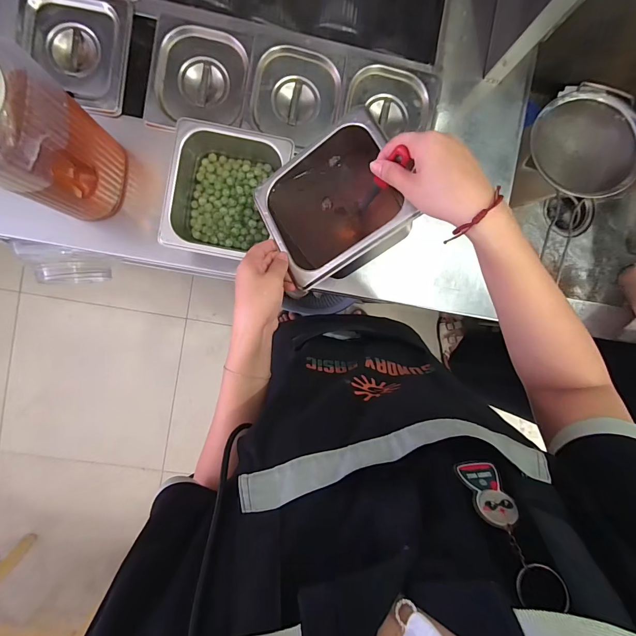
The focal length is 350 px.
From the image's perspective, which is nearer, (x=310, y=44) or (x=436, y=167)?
(x=436, y=167)

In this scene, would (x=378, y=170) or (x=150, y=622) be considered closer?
(x=150, y=622)

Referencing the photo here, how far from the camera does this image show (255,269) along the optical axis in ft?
1.27

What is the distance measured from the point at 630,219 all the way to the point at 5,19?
4.707ft

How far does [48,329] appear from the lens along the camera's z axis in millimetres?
1299

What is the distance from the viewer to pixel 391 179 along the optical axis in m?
0.34

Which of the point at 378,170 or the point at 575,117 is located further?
the point at 575,117

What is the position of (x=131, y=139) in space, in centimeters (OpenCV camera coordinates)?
(-30.0, -28.7, 56.3)

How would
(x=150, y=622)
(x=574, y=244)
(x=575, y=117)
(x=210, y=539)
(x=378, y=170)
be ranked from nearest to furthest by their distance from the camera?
(x=150, y=622) → (x=210, y=539) → (x=378, y=170) → (x=575, y=117) → (x=574, y=244)

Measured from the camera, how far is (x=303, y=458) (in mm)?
258

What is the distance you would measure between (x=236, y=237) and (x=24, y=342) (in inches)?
49.36

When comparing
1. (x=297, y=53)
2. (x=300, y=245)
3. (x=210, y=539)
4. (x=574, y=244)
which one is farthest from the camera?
(x=574, y=244)

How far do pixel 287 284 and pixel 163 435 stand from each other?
1224mm

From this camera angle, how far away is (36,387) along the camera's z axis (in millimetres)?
1315

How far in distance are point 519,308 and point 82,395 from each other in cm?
156.1

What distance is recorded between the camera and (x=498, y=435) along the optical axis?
0.25 metres

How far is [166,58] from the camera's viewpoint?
0.54m

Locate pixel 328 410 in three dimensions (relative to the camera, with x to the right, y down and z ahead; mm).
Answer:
(9, 82, 310)

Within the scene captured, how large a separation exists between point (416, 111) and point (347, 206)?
0.875 ft

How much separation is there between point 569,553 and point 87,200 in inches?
24.39

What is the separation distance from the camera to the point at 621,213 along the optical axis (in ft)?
3.14

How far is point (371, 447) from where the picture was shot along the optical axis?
0.834 ft

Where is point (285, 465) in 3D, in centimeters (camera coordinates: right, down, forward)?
(-2.4, 10.8, 25.7)
